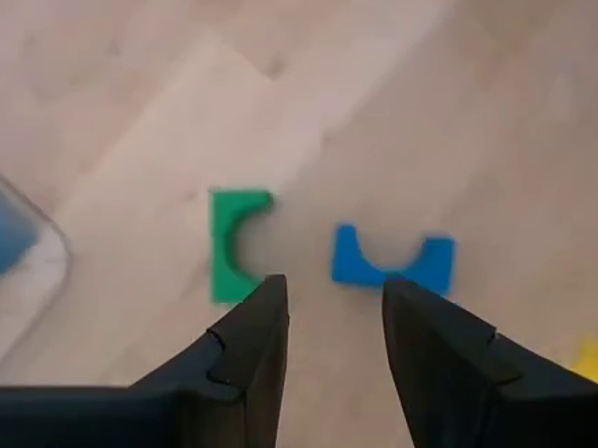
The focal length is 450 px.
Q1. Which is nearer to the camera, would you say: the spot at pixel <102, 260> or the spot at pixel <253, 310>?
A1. The spot at pixel <253, 310>.

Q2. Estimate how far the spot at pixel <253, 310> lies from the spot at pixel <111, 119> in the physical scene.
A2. 22.1 cm.

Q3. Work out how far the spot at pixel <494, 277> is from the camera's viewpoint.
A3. 25.6 cm.

